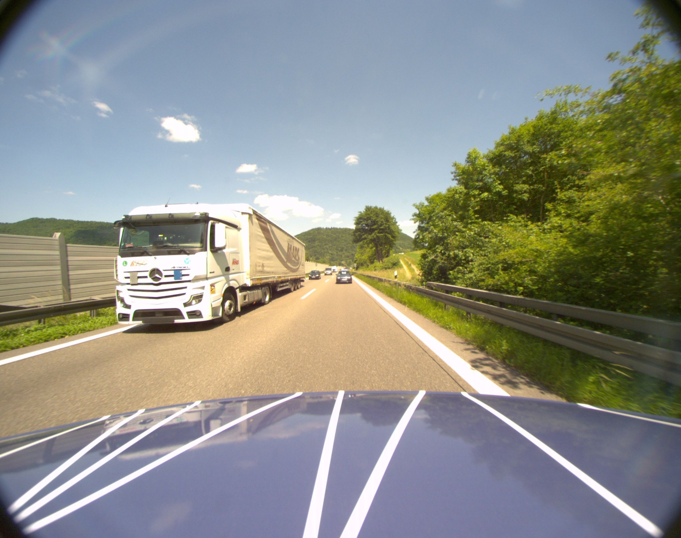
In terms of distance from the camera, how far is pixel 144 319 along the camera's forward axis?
6233mm

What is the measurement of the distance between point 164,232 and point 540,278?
413 inches

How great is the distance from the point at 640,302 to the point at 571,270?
3.42 feet

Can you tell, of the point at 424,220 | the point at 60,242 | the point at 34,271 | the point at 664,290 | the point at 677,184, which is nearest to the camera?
the point at 677,184

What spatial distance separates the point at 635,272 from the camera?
399 centimetres

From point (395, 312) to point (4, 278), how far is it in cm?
1179

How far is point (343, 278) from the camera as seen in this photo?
2622 centimetres

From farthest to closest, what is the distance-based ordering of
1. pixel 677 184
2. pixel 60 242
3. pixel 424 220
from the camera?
pixel 424 220 > pixel 60 242 > pixel 677 184

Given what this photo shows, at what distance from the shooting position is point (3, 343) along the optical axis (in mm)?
5453

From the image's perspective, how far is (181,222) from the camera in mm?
6377

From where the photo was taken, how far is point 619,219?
3.58m

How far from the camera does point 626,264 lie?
3629 mm

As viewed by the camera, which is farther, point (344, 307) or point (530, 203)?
point (530, 203)

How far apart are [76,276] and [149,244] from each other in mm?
3887

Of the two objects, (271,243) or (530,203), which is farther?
(530,203)

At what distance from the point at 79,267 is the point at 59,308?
270cm

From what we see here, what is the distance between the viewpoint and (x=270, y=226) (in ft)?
38.4

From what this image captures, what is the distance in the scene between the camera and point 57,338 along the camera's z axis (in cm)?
603

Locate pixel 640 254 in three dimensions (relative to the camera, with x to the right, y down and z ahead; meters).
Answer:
(4.24, -0.25, 3.39)

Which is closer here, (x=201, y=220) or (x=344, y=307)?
(x=201, y=220)

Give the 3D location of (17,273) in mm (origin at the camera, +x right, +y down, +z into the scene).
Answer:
(-9540, 47, 7028)

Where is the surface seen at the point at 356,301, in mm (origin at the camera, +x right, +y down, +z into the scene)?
(747, 1510, 12096)

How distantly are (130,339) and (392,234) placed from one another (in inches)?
2095
